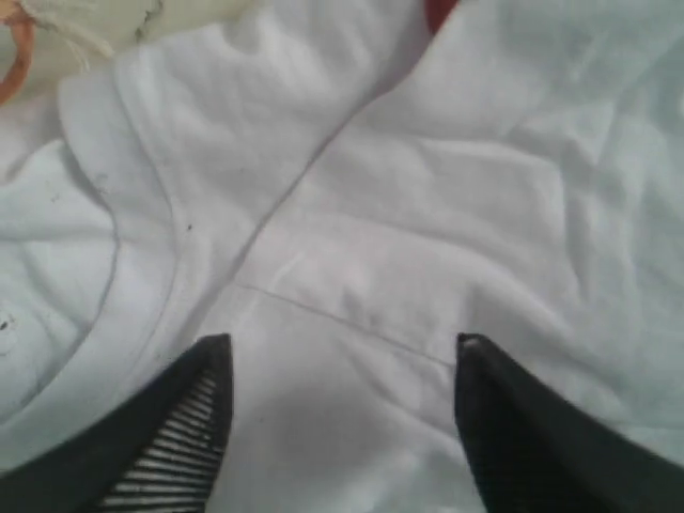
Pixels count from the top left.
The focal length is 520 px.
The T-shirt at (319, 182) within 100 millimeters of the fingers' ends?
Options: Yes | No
Yes
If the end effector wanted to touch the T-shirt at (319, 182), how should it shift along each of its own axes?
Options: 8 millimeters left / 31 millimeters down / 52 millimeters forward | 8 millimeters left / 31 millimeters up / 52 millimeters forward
8 millimeters left / 31 millimeters up / 52 millimeters forward
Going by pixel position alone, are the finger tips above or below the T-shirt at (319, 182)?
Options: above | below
below
